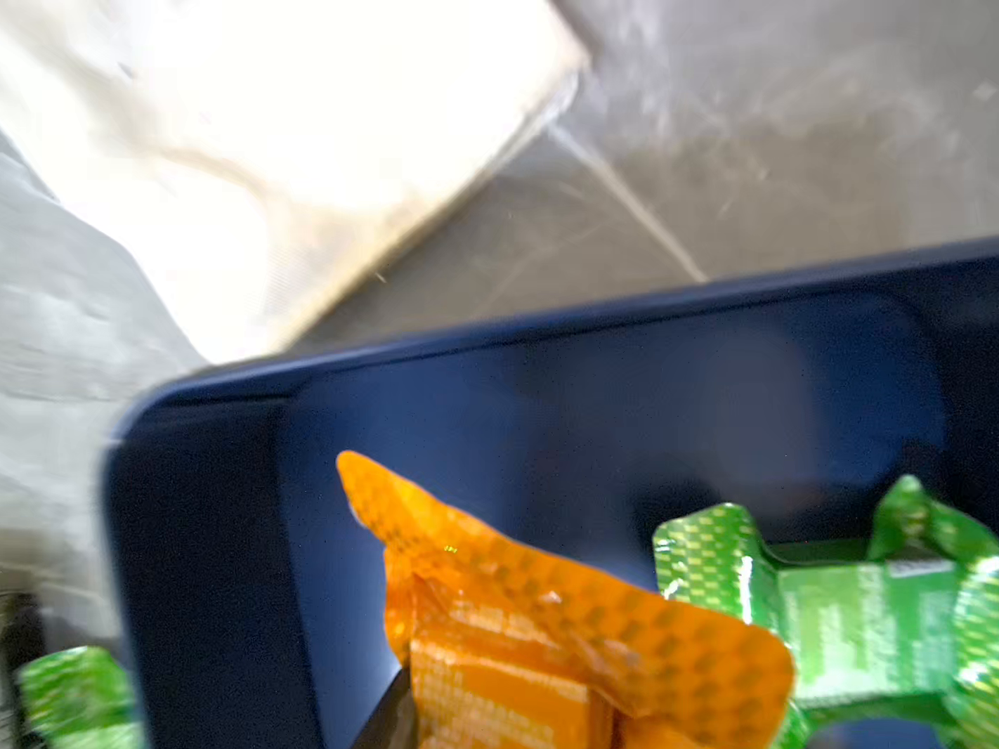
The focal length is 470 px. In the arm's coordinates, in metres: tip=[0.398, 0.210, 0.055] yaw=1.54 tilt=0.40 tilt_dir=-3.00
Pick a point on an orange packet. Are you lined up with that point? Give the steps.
Orange packet: pixel (569, 672)
Where the gripper would land: (503, 693)
Gap right in the picture ≈ 0.010 m
Gap up in the picture ≈ 0.021 m
Picture right, in the arm's axes = (cos(yaw), sin(yaw)) = (cos(1.54), sin(1.54)) = (0.031, 1.000)
Picture up, in the arm's axes = (-sin(yaw), cos(yaw)) = (-1.000, 0.031)
Move = gap right × picture right + gap up × picture up = 0.010 × (0.031, 1.000) + 0.021 × (-1.000, 0.031) = (-0.021, 0.011) m
Target = tip + move = (0.398, 0.210) + (-0.021, 0.011) = (0.377, 0.221) m
Length of the move = √((-0.021)² + 0.011²) = 0.024 m
Lined up (within 0.02 m)? 0.024 ≥ 0.02, so no
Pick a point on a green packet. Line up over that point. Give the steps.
Green packet: pixel (887, 613)
Where the gripper would land: (503, 693)
Gap right in the picture ≈ 0.091 m
Gap up in the picture ≈ 0.007 m
Picture right, in the arm's axes = (cos(yaw), sin(yaw)) = (cos(1.54), sin(1.54)) = (0.031, 1.000)
Picture up, in the arm's axes = (-sin(yaw), cos(yaw)) = (-1.000, 0.031)
Move = gap right × picture right + gap up × picture up = 0.091 × (0.031, 1.000) + 0.007 × (-1.000, 0.031) = (-0.004, 0.091) m
Target = tip + move = (0.398, 0.210) + (-0.004, 0.091) = (0.394, 0.301) m
Length of the move = √((-0.004)² + 0.091²) = 0.091 m
Lined up to begin with (within 0.02 m)? 0.091 ≥ 0.02, so no
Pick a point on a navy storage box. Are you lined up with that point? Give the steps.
Navy storage box: pixel (971, 364)
Where the gripper would land: (503, 693)
Gap right in the picture ≈ 0.112 m
Gap up in the picture ≈ 0.062 m
Picture right, in the arm's axes = (cos(yaw), sin(yaw)) = (cos(1.54), sin(1.54)) = (0.031, 1.000)
Picture up, in the arm's axes = (-sin(yaw), cos(yaw)) = (-1.000, 0.031)
Move = gap right × picture right + gap up × picture up = 0.112 × (0.031, 1.000) + 0.062 × (-1.000, 0.031) = (-0.059, 0.114) m
Target = tip + move = (0.398, 0.210) + (-0.059, 0.114) = (0.339, 0.324) m
Length of the move = √((-0.059)² + 0.114²) = 0.128 m
Lined up (within 0.02 m)? 0.128 ≥ 0.02, so no
